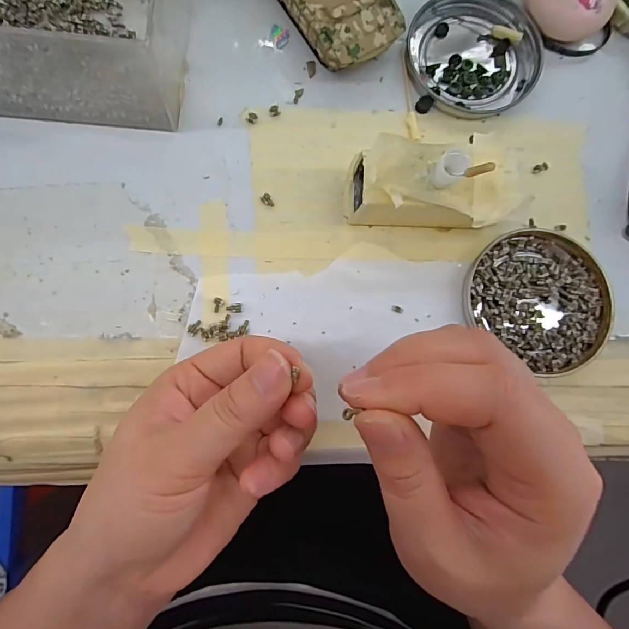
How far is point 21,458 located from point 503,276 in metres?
0.274

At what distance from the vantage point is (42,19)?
22.0 centimetres

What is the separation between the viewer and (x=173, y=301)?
222 mm

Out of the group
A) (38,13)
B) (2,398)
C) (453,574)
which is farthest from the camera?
(38,13)

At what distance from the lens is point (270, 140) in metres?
0.237

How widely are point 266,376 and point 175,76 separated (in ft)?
0.596

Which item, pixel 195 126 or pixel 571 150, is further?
pixel 571 150

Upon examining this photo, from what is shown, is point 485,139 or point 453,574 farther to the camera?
point 485,139

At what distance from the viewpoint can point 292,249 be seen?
0.232 metres

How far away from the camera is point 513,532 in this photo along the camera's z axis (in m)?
0.141

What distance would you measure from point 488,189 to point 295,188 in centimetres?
10.0

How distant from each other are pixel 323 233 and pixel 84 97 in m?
0.156

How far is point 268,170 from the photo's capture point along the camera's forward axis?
23.5 centimetres

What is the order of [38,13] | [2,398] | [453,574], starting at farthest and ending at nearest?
[38,13], [2,398], [453,574]

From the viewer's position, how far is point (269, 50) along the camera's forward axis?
9.53 inches

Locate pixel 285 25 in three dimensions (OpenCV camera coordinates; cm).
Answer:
(-1.9, -17.7, 24.6)

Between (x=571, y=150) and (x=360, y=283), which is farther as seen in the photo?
(x=571, y=150)

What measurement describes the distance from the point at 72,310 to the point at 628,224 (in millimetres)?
321

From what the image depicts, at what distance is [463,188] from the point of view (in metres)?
0.214

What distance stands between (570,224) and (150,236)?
0.800ft

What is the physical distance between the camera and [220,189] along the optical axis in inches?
9.07

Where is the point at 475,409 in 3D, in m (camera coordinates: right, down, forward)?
(0.044, 0.026, 0.122)

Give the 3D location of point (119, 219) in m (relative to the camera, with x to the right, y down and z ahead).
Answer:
(-0.111, -0.054, 0.221)
